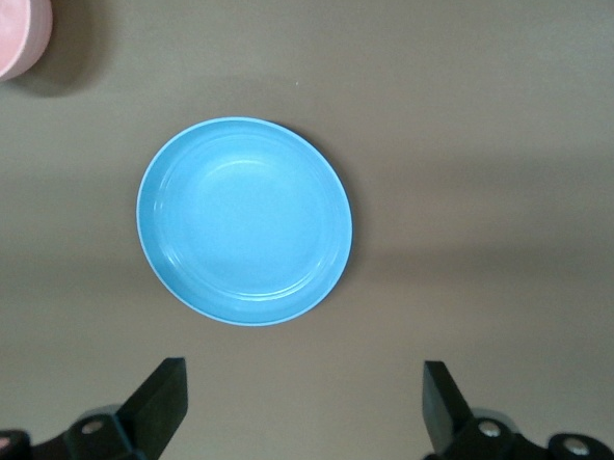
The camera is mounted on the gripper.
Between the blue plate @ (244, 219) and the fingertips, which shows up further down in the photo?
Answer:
the fingertips
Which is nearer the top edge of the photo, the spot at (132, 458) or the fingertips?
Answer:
the fingertips
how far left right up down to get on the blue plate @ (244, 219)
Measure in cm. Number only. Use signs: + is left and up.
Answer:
7.3, 3.8
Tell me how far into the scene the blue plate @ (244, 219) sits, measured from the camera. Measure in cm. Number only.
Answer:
38.3
